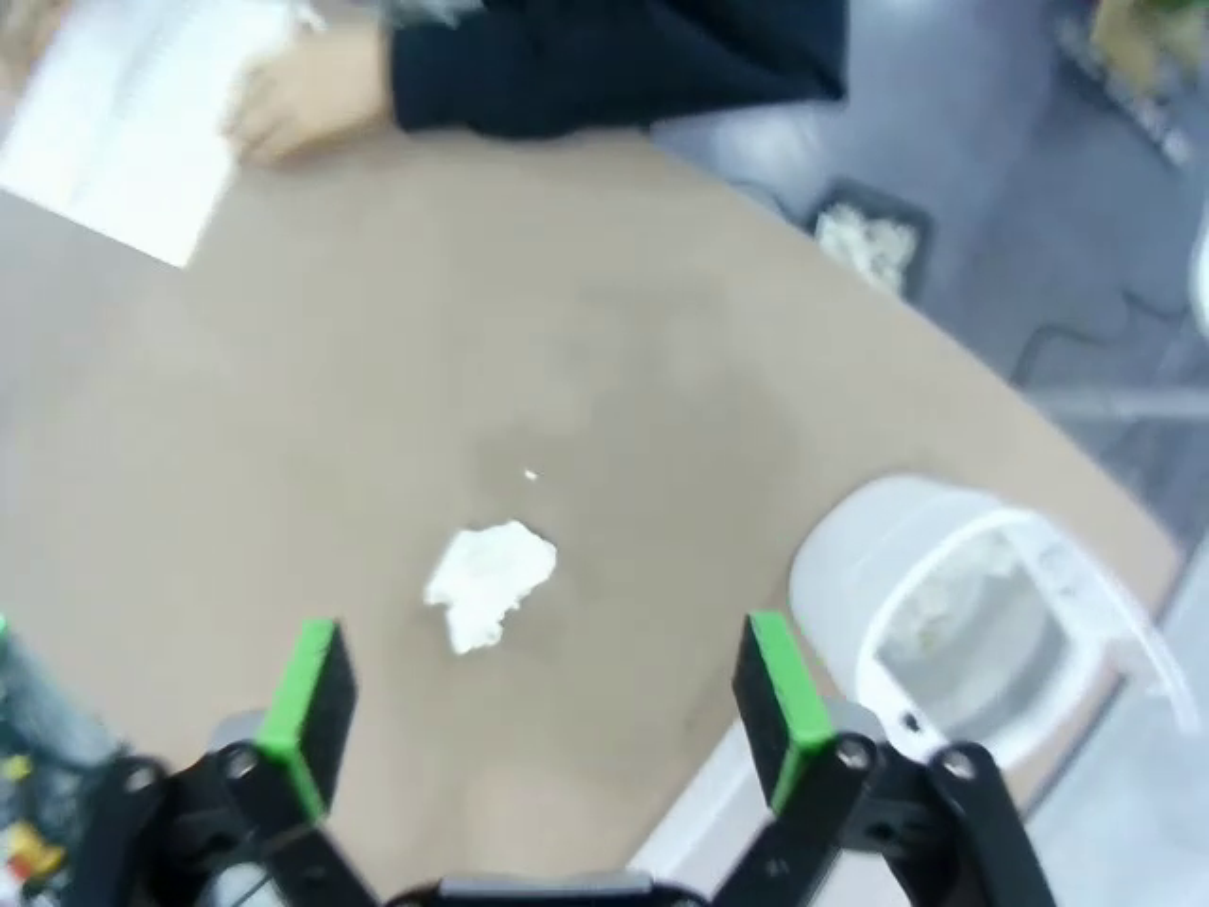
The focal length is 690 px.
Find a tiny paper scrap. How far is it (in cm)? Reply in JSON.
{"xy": [488, 567], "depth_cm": 42.1}
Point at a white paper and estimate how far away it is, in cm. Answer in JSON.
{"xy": [116, 146], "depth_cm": 38.9}
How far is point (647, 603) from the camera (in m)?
0.423
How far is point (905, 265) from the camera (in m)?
1.223
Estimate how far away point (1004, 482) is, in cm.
41.1
